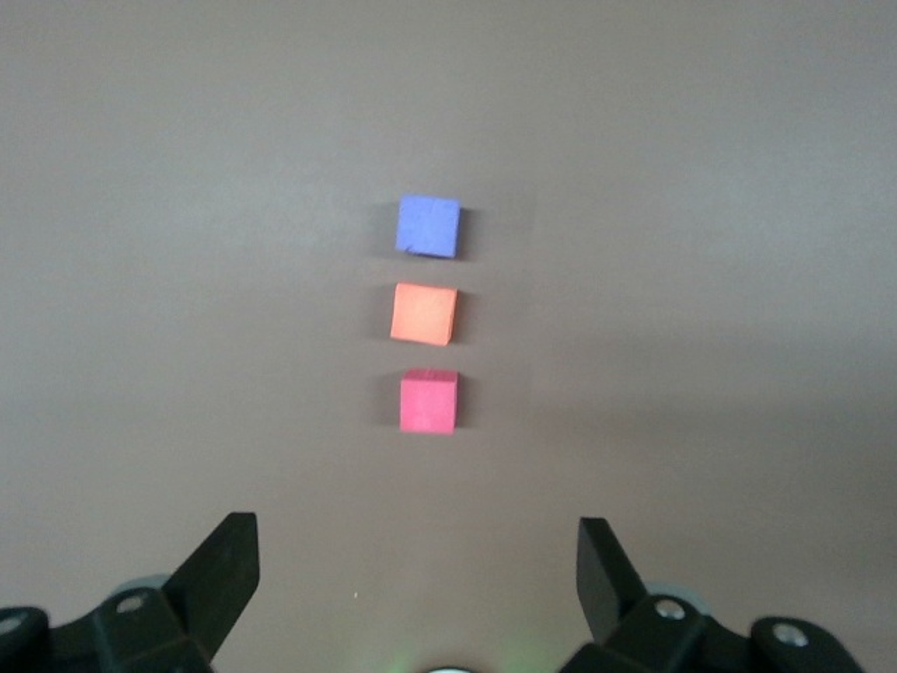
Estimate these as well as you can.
Question: Up or down relative to the camera picture to get the arm pointing at the orange block at pixel x=422, y=307? Answer in a sentence.
Answer: To point right at the orange block at pixel x=422, y=307, the image-frame shift for the gripper is up.

Question: how much further does the gripper need to advance to be level with the orange block at pixel x=422, y=307
Answer in a sentence.
Answer: The approach depth from the fingertips to the orange block at pixel x=422, y=307 is about 428 millimeters.

Question: how far do I still have to push forward to be even with the red-pink cube at pixel x=428, y=389
Answer in a sentence.
Answer: The along-axis distance from the fingertips to the red-pink cube at pixel x=428, y=389 works out to 434 millimeters.

